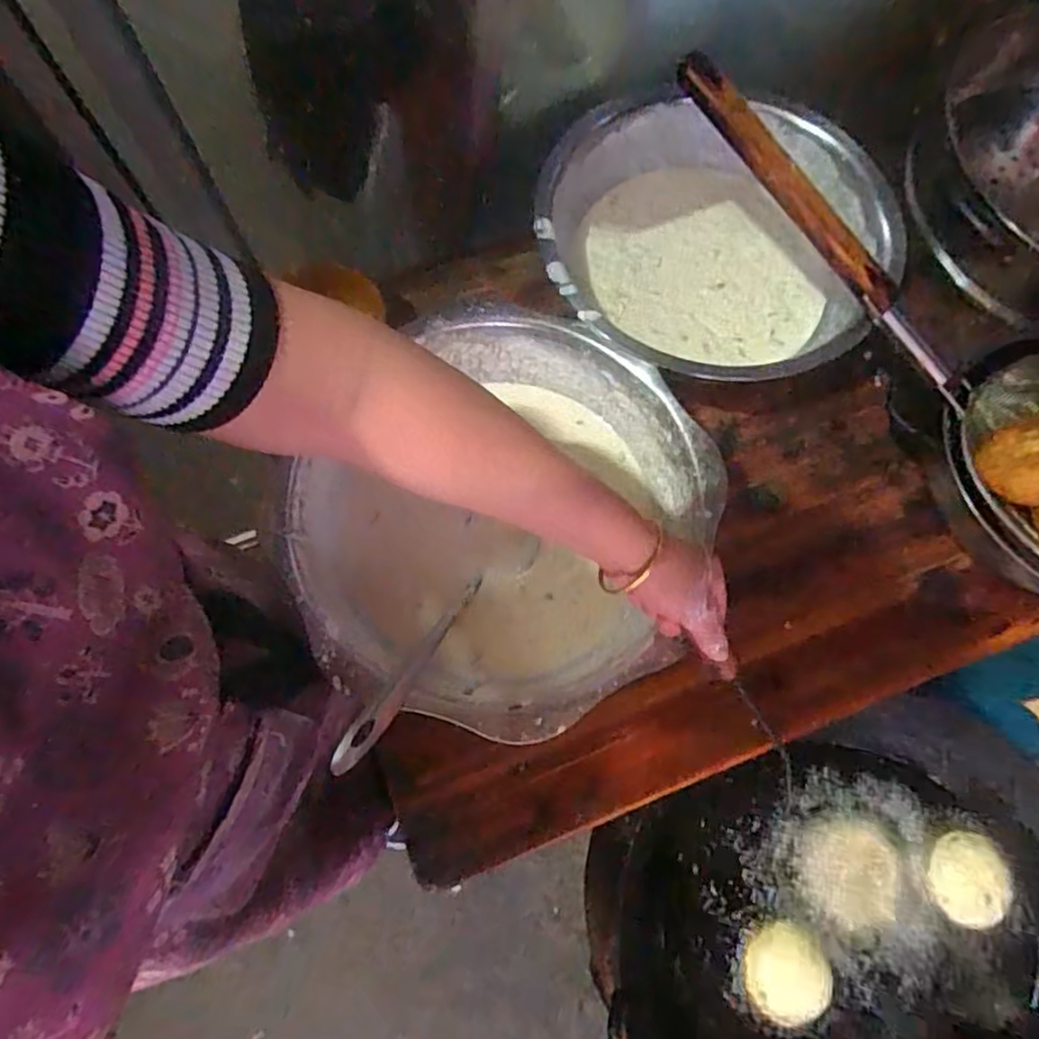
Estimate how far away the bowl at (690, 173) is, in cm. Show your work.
Edges: (534, 233), (906, 233)
Real span ≈ 36.9 cm
Span in pixels = 906 − 534 = 372 px
Focal length ≈ 650 px
Depth = focal length × real span / span in pixels = 650 × 36.9 / 372 = 64.5 cm
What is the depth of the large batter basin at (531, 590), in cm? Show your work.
Edges: (284, 504), (726, 504)
Real span ≈ 37.7 cm
Span in pixels = 726 − 284 = 442 px
Depth = focal length × real span / span in pixels = 650 × 37.7 / 442 = 55.4 cm
